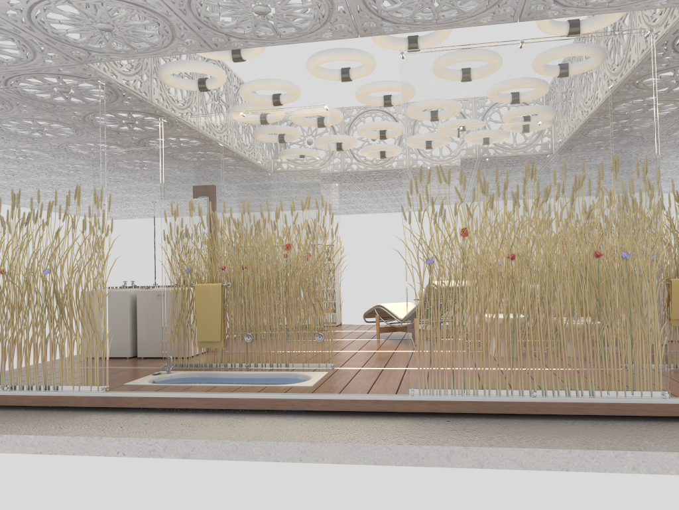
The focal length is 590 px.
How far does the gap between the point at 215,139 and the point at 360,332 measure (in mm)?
4383

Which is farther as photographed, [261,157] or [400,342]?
[400,342]

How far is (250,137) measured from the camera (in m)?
5.98

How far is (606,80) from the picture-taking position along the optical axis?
13.8 ft

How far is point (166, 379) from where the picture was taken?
5.64 meters

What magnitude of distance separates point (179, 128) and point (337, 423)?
139 inches

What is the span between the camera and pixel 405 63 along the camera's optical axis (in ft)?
14.6

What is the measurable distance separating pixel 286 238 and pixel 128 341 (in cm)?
248

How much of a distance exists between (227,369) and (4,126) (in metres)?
2.98

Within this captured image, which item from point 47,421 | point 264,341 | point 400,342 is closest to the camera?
point 47,421

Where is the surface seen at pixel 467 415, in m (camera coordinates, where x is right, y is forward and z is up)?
(0.97, 4.44, -1.21)

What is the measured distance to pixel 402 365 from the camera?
19.2 ft

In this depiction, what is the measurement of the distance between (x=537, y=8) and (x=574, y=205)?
145 cm

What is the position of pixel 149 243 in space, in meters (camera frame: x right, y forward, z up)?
(-2.41, 7.47, 0.15)

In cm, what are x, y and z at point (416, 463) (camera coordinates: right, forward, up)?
(48, 370, -131)

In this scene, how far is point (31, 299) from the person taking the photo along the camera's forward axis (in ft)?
16.3

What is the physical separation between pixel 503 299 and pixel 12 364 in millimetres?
4066

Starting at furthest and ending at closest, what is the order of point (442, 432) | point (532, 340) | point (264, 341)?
point (264, 341) > point (532, 340) > point (442, 432)

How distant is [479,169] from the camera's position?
4.34 metres

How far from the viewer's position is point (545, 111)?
4269mm

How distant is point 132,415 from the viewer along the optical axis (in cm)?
472

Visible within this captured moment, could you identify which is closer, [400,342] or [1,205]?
[1,205]

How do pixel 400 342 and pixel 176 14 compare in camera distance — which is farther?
pixel 400 342
